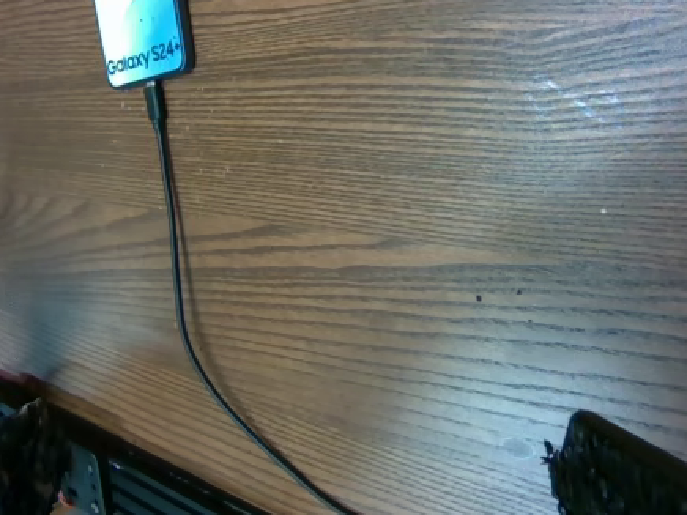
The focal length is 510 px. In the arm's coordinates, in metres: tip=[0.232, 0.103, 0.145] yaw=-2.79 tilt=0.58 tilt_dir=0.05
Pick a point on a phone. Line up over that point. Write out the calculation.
Phone: at (141, 5)
Spot straight below the gripper: (507, 249)
Gap right in the picture: about -0.215 m
Gap up in the picture: about 0.118 m
Picture right, in the arm's axes = (cos(yaw), sin(yaw)) = (cos(-2.79), sin(-2.79)) = (-0.939, -0.344)
Picture up, in the arm's axes = (-sin(yaw), cos(yaw)) = (0.344, -0.939)
Move = gap right * picture right + gap up * picture up = -0.215 * (-0.939, -0.344) + 0.118 * (0.344, -0.939) = (0.242, -0.037) m
New position = tip + move = (0.232, 0.103) + (0.242, -0.037) = (0.474, 0.066) m
Length of the move = sqrt(0.242^2 + (-0.037)^2) = 0.245 m
Already lined up (within 0.02 m)? 0.245 >= 0.02, so no
